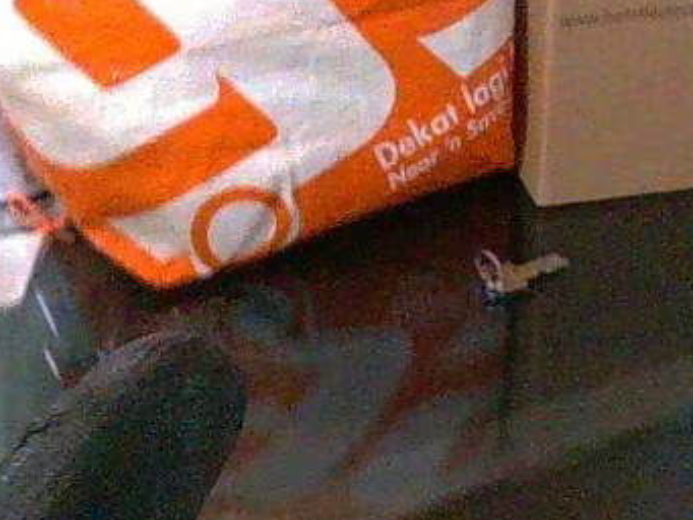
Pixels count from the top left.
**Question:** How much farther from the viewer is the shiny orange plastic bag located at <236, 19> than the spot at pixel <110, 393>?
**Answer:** About 35 cm.

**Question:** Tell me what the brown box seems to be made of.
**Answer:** Cardboard

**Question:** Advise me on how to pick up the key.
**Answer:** Pinch it gently by its ring or its raised edge, since it lies nearly flat on a smooth surface.

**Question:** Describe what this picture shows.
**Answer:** An orange and white bag with printed lettering, part of a brown box and a small key on a ring are on a dark, glossy surface, with a dark rounded object in the lower left corner.

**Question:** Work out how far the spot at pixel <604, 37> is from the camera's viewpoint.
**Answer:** Maybe 48 cm.

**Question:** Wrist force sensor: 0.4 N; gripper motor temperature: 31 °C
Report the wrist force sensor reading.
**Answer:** 0.4 N

